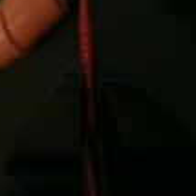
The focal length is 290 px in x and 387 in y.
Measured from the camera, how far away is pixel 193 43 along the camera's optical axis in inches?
8.01

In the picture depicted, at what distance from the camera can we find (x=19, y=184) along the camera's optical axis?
2.83 inches

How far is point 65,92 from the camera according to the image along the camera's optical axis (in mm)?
109

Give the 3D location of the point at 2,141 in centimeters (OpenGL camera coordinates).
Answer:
(-9.0, -3.1, -27.0)

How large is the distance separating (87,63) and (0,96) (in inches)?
6.36

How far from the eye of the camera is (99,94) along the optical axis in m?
0.113

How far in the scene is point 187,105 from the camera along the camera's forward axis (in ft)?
0.711

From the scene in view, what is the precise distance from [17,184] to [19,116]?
0.632ft

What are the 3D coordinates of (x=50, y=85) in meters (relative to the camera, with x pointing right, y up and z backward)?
(-0.040, 0.008, -0.241)

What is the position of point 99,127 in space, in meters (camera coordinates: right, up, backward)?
(0.001, -0.009, -0.121)

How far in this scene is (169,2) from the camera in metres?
0.200

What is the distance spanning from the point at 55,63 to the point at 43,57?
12 millimetres

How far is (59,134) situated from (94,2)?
142 mm

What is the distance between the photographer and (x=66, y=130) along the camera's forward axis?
0.087 meters

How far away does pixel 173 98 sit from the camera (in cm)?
21.8

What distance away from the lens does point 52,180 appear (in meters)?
0.073
